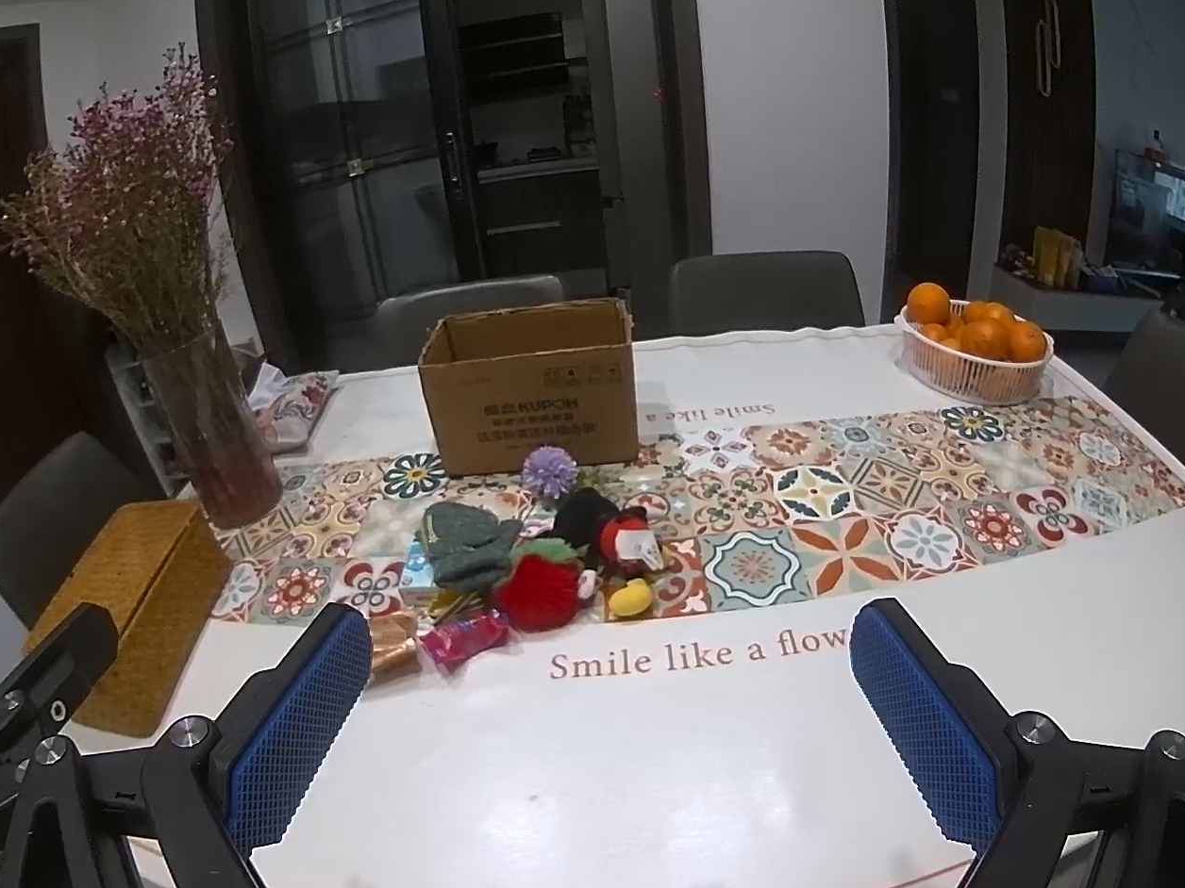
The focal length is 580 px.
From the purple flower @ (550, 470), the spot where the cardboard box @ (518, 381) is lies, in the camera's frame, 37 mm left, 94 mm up and 20 mm forward.
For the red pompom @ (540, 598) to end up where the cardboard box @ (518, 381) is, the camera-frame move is 39 mm left, 192 mm up and 147 mm forward.
